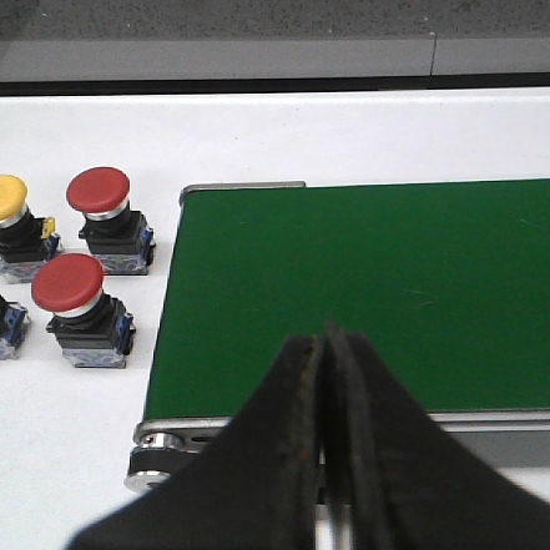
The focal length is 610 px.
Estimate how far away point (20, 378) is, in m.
0.377
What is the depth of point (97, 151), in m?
0.512
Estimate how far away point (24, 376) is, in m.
0.379
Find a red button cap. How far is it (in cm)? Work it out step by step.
Pixel: (96, 191)
Edge pixels: (67, 190), (129, 190)
Size in the image = 129 - 67 = 62 px
Physical size ≈ 3.7 cm
Depth = focal length × physical size / size in the image = 610 × 3.7 / 62 = 36.4 cm
